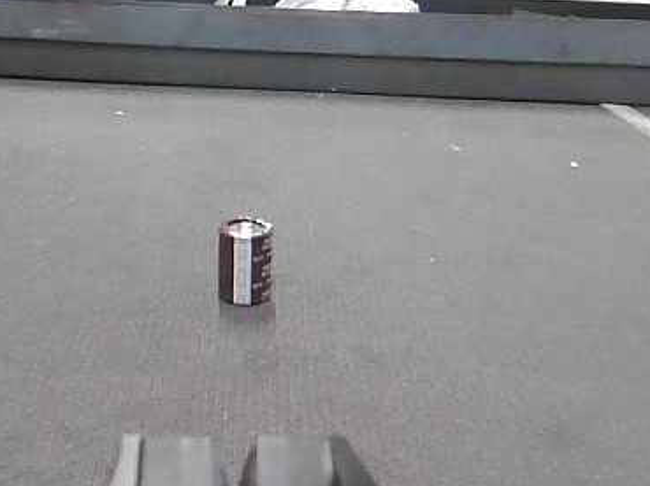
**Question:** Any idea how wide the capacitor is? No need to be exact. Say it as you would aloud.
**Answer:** One inch.

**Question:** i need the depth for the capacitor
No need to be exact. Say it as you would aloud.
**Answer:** Nineteen inches.

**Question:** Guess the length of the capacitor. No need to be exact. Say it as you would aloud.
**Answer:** Two inches.

